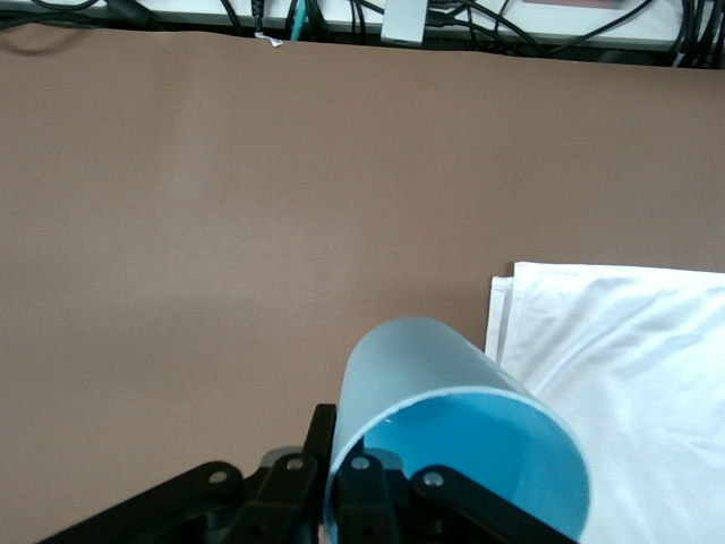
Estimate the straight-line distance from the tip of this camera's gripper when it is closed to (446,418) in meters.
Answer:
0.055

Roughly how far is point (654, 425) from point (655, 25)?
37.1cm

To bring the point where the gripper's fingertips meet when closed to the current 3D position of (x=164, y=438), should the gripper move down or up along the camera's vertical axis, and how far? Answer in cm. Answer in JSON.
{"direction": "down", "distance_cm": 8.7}

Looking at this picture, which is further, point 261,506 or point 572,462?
point 572,462

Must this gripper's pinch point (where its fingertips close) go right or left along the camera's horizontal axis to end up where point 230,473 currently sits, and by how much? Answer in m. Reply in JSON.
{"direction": "left", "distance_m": 0.025}

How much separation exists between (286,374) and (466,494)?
0.317m

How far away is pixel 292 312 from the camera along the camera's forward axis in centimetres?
40.4

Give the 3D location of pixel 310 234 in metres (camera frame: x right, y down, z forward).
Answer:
(-0.051, -0.039, 0.406)

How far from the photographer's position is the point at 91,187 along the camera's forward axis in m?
0.413

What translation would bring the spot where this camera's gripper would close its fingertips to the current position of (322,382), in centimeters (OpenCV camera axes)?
(-3.0, 3.4, 23.7)

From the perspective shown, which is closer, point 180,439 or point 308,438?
point 308,438

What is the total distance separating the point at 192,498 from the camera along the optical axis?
0.333 ft

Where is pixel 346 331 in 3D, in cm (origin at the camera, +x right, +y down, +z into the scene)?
(-1.8, 5.0, 40.2)

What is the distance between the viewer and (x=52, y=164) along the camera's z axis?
41.4cm

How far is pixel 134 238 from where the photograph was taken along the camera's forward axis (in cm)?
41.0

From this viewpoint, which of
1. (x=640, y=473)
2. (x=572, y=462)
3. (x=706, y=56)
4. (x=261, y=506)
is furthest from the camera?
(x=706, y=56)

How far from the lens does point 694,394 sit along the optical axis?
390 millimetres

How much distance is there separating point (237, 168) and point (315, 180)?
0.075m

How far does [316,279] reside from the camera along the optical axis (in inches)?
15.93

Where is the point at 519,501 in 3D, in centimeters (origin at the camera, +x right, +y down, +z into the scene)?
(5.2, 7.6, 14.7)

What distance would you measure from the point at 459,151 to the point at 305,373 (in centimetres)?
24.8

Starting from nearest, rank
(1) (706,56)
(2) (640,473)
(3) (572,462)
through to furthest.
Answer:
1. (3) (572,462)
2. (2) (640,473)
3. (1) (706,56)

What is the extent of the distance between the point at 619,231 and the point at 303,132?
30.4 centimetres

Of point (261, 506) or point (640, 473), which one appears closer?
point (261, 506)

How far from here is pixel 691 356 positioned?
1.281 ft

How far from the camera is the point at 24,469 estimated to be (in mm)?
405

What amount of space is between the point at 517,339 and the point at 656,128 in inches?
9.15
